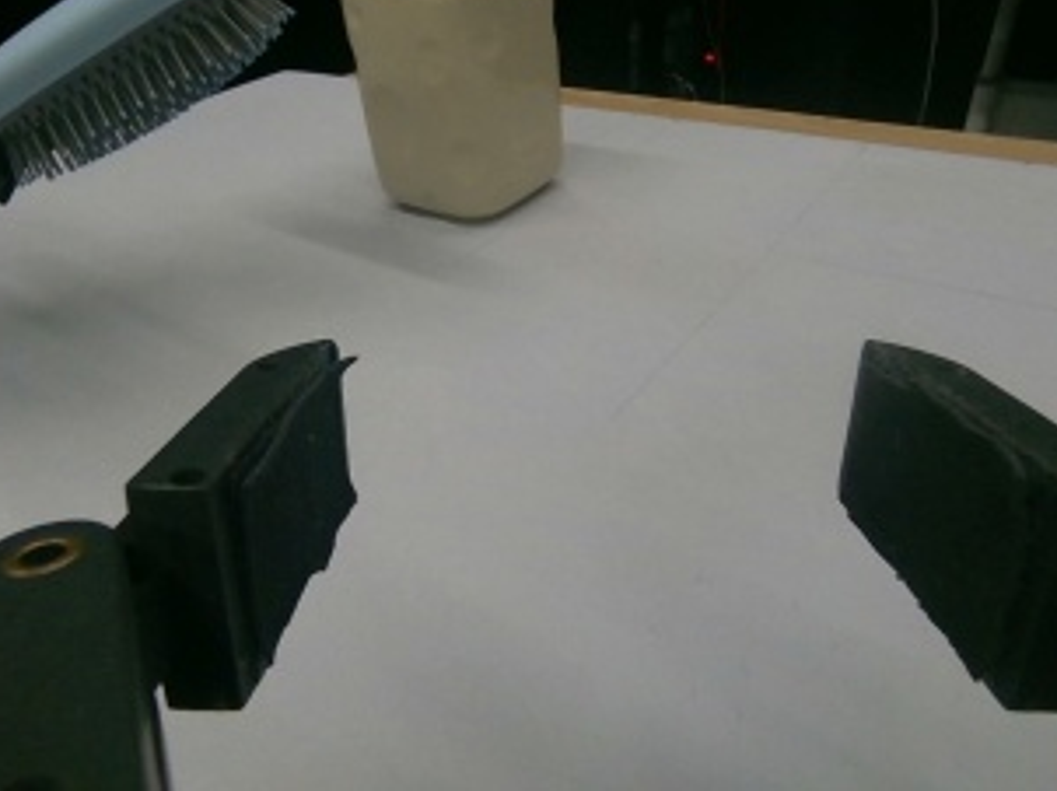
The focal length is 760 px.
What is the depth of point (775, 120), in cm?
52.6
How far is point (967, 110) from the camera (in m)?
1.435
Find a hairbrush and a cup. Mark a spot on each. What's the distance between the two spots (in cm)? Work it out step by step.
Hairbrush: at (117, 47), depth ≈ 23.9 cm
Cup: at (460, 82), depth ≈ 33.5 cm
Gap in the image plane ≈ 10.2 cm
Depth gap = 33.5 - 23.9 = 9.6 cm
Straight-line distance = √(gap in the image plane² + depth gap²) = √(10.2² + 9.6²) = 14.0 cm
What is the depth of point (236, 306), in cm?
33.0
